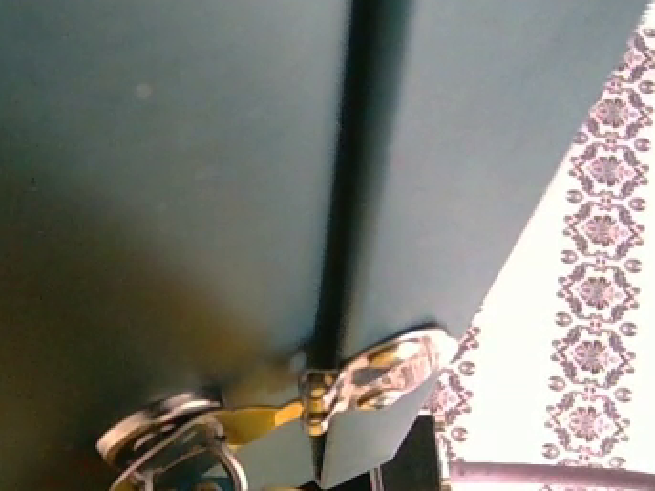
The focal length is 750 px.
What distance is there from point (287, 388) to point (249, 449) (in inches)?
0.48

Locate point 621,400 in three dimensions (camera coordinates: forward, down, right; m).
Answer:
(0.709, 0.137, 0.257)

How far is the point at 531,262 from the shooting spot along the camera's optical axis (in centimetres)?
74.1

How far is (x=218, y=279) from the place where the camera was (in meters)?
0.058

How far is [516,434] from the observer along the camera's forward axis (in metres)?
0.701

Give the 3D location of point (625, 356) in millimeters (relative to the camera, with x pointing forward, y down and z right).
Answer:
(718, 99, 263)

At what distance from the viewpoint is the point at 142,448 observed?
0.244 feet

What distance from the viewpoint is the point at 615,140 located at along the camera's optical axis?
2.526 feet

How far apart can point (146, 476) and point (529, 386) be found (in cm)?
67.8

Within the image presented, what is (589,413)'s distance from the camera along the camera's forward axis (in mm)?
706

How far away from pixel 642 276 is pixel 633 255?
0.069 feet

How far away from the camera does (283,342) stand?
0.070 meters

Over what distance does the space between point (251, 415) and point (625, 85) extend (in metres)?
0.784

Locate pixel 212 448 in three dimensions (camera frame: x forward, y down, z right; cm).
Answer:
(7.4, 2.0, -1.1)

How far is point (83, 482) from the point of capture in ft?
0.268

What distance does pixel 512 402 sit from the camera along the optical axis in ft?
2.325

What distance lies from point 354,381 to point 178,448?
19mm
